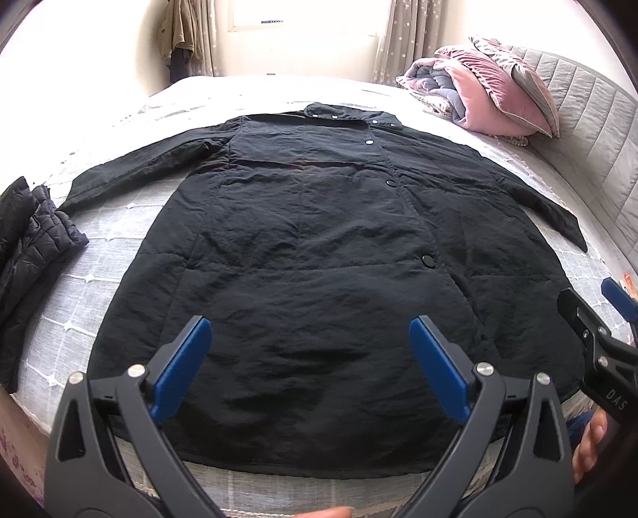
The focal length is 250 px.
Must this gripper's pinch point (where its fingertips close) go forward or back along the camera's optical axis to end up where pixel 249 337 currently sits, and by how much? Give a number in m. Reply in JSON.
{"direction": "forward", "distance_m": 0.045}

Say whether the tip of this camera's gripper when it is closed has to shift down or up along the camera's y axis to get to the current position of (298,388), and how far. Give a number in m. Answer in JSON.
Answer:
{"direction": "down", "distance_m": 0.057}

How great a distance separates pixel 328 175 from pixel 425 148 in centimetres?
29.6

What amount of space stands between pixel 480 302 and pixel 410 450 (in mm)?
195

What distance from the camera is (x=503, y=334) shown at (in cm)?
20.5

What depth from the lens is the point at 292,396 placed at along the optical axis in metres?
0.15

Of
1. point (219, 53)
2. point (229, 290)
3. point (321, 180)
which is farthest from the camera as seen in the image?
point (219, 53)

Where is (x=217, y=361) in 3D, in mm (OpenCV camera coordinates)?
(-67, 78, 159)

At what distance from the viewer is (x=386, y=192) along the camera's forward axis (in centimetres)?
33.4

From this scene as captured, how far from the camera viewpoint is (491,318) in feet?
0.73

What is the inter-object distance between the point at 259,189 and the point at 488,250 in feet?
1.11

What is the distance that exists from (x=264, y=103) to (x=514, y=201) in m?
0.81

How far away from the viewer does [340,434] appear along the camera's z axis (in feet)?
0.41

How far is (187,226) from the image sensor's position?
0.834 ft

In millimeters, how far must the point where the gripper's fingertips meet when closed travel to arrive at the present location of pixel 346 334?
60

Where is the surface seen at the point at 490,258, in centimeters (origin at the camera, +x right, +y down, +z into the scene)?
(25.4, 0.7, 28.0)

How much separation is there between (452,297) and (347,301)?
98 millimetres

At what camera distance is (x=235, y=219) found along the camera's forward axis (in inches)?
10.59

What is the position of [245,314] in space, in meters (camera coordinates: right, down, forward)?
(-0.052, 0.048, 0.190)

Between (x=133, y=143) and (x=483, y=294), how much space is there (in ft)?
2.81

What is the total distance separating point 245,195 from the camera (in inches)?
12.05

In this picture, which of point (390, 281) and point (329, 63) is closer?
point (390, 281)

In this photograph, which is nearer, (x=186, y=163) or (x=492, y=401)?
(x=492, y=401)

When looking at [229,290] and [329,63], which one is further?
[329,63]

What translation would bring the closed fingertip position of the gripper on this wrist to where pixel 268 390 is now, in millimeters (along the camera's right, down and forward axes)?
(-28, 58, 17)

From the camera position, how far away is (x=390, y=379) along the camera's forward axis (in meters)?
0.15

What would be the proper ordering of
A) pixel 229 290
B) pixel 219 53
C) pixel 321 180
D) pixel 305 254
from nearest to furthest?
pixel 229 290, pixel 305 254, pixel 321 180, pixel 219 53
